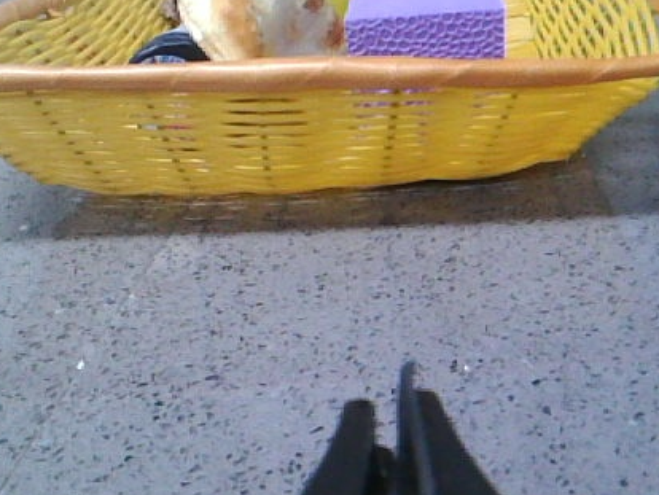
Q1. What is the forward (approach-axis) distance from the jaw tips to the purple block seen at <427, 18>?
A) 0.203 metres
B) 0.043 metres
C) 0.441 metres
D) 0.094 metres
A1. A

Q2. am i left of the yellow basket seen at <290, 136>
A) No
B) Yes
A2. A

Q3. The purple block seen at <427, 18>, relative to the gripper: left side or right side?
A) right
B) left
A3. A

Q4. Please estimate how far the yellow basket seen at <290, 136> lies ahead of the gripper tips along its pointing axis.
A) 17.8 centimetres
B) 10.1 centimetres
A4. A

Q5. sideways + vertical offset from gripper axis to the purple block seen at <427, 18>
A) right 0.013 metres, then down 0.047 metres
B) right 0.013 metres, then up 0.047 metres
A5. B

